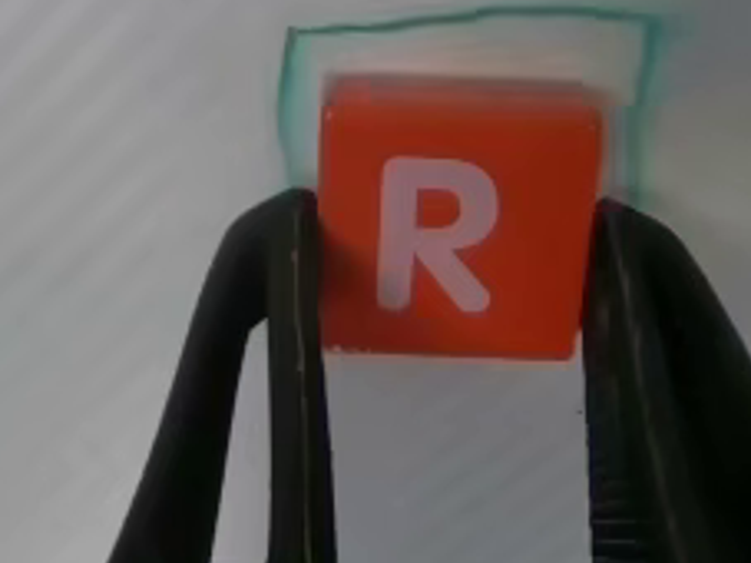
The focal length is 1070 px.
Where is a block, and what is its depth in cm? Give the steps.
Position in the image: (461, 160)
Edge pixels: (320, 211), (591, 222)
Size in the image = sqrt((591 - 320)^2 + (222 - 211)^2) = 271 px
Actual size ≈ 2.9 cm
Depth = focal length * actual size / size in the image = 1070 * 2.9 / 271 = 11.5 cm
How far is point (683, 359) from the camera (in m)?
0.100
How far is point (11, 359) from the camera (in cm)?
13.9
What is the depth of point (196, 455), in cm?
9.3
